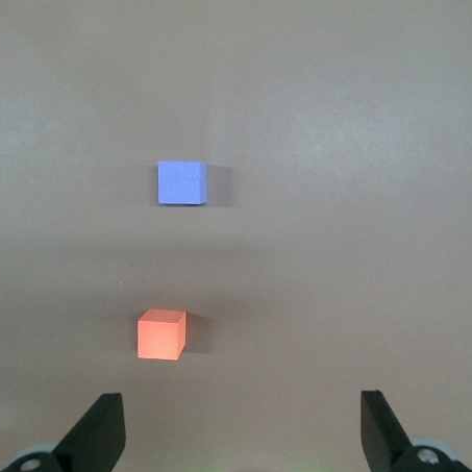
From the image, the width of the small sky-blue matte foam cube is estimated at 0.068 m.
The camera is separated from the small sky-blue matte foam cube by 0.578 m.
